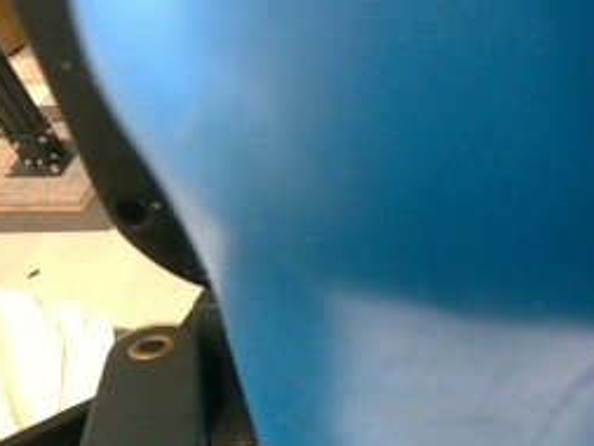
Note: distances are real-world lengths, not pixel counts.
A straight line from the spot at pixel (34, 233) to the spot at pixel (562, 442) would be 151.8 cm long.
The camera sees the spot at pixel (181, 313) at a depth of 114.1 cm.
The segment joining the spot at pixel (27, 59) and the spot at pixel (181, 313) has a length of 156.4 cm.
